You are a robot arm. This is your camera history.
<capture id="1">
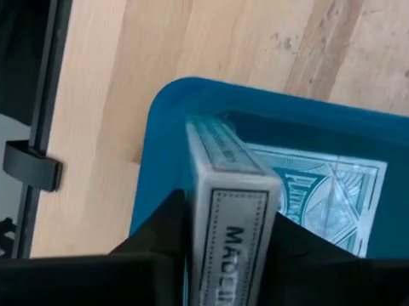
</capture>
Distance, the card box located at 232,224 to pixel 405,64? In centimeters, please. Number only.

13.4

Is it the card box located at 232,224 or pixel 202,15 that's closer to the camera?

card box located at 232,224

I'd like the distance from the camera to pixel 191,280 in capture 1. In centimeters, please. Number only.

7.2

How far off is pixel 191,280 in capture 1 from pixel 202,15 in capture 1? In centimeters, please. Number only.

14.3

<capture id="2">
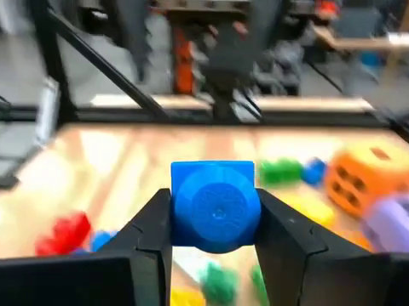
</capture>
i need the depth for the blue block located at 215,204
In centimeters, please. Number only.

8.4

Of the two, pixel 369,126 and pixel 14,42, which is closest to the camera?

pixel 369,126

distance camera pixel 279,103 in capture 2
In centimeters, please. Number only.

69.9

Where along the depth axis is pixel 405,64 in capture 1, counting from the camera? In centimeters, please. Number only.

14.2

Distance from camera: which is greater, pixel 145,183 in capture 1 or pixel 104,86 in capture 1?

pixel 104,86 in capture 1

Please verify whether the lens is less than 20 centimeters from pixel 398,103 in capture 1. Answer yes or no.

yes

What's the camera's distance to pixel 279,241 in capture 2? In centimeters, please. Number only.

7.7

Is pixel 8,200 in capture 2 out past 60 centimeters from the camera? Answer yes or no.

no

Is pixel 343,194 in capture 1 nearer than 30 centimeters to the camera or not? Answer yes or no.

yes

